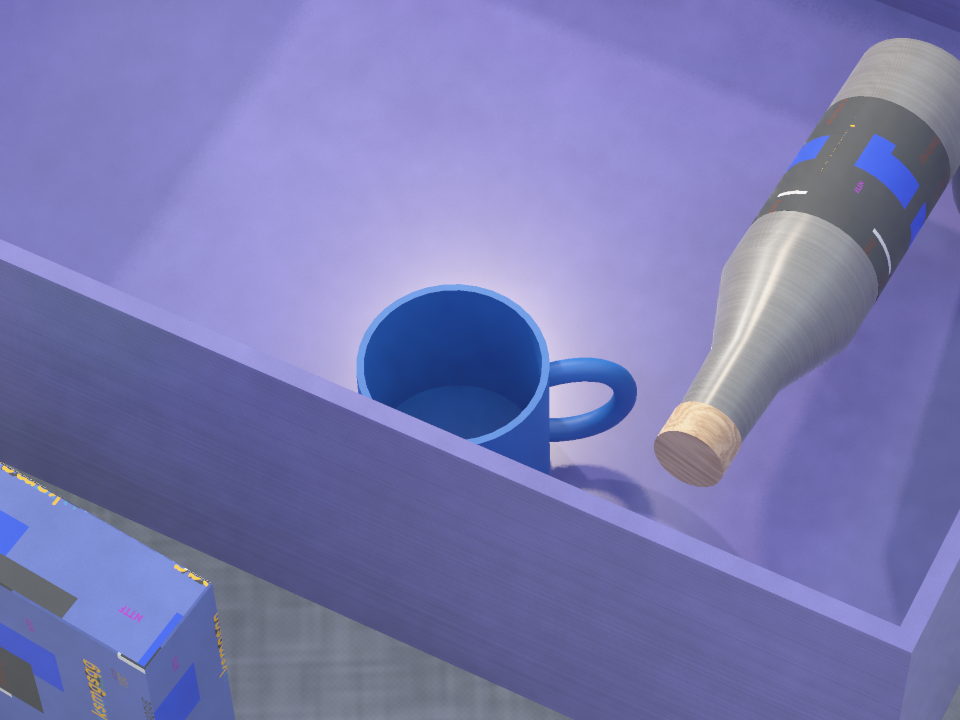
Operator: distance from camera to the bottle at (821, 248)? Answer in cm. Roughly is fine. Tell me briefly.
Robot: Roughly 141 centimetres from the viewpoint.
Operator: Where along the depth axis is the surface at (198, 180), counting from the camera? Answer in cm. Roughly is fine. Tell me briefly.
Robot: Looks like 158 centimetres.
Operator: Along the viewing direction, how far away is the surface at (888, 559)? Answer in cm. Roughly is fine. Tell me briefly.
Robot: About 147 centimetres from the camera.
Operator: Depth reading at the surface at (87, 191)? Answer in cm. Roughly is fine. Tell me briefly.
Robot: Estimated at 157 centimetres.
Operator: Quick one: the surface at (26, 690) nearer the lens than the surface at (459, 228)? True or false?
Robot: True
